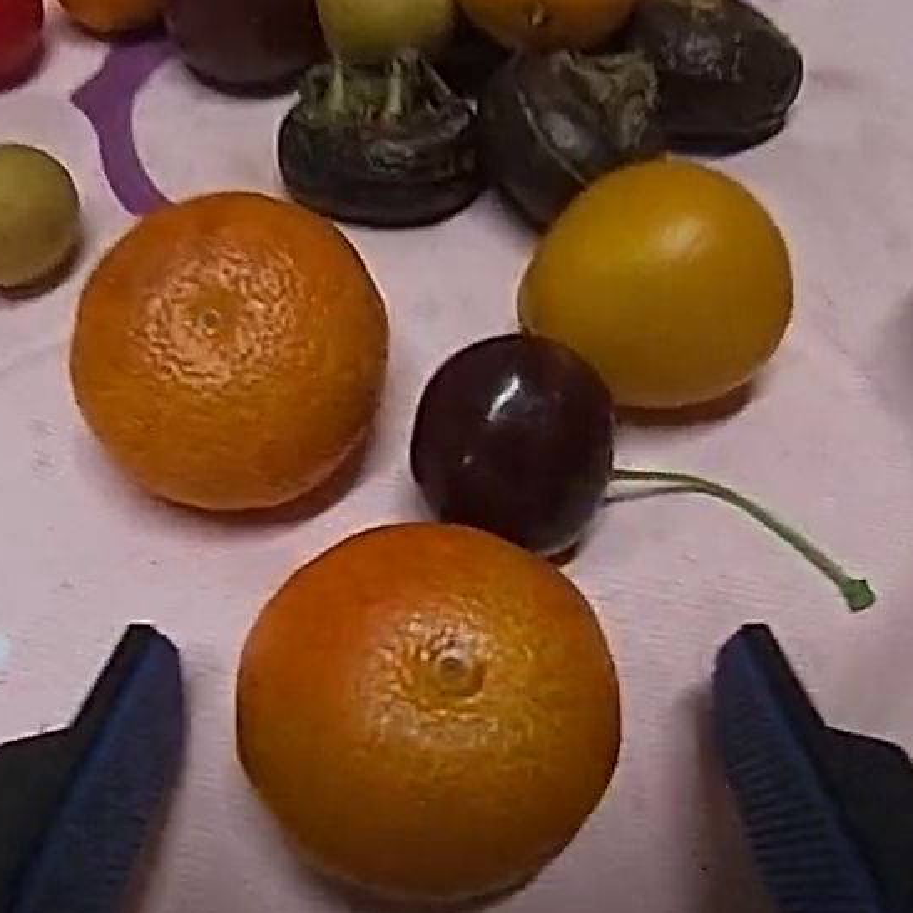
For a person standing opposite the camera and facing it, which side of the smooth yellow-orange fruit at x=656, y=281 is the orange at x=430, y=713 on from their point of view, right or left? Right
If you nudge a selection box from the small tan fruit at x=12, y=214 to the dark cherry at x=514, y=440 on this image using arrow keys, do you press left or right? Right
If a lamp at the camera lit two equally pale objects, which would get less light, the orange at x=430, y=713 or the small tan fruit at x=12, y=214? The small tan fruit
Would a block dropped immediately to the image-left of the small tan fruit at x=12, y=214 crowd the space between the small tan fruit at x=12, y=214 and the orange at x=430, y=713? No
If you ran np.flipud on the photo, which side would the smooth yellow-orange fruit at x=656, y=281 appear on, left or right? Right
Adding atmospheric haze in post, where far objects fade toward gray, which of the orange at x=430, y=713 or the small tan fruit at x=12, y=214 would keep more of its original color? The orange
